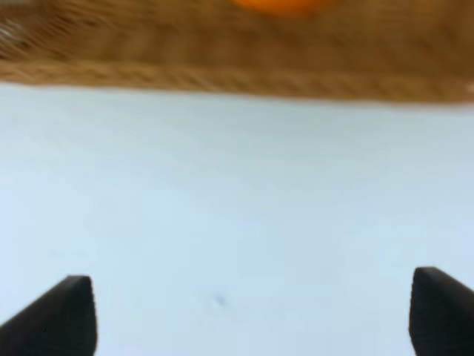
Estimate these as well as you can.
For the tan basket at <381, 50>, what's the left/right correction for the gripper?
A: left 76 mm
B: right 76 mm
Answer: B
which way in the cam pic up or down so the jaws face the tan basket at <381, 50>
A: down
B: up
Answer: B
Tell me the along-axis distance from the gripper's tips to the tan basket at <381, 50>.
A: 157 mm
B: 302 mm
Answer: A
